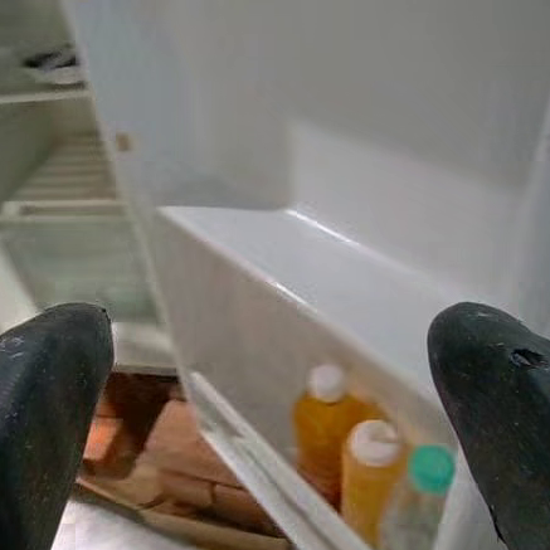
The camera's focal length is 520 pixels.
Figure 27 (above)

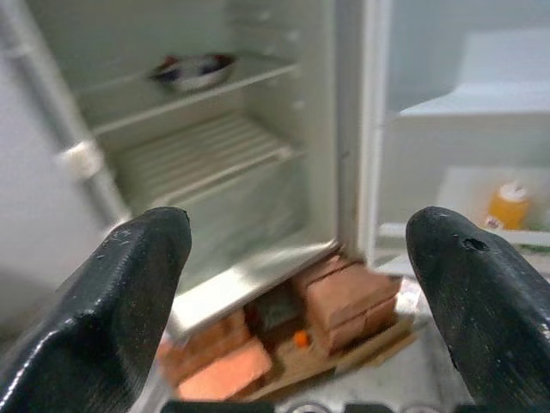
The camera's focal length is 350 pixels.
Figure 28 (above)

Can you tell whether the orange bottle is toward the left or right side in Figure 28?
right

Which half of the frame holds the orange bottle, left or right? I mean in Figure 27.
right

